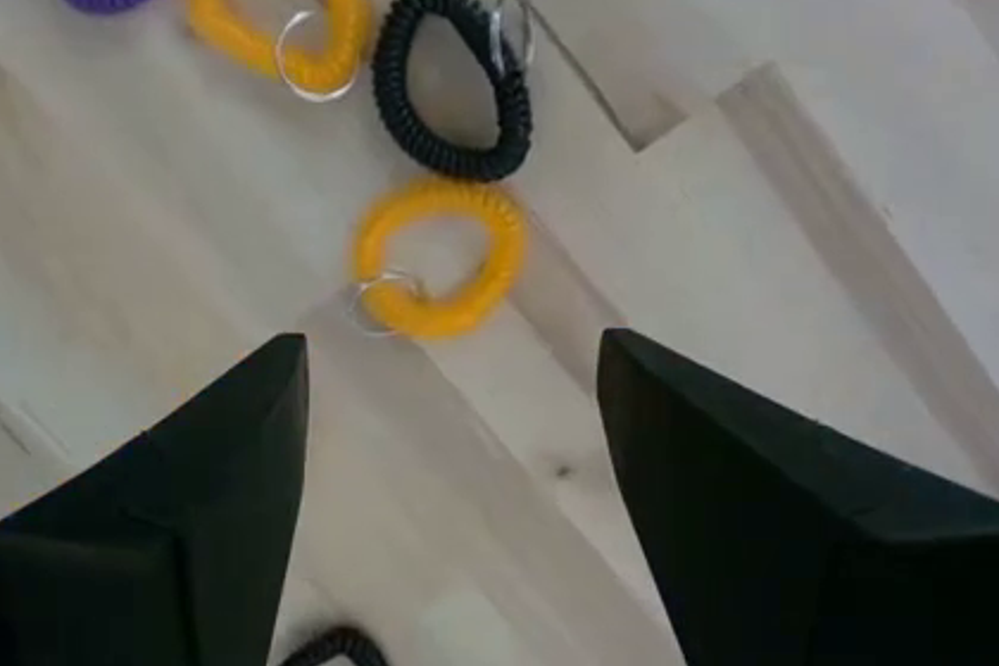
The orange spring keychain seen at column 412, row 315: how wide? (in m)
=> 0.051
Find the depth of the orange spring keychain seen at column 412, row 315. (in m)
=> 0.242
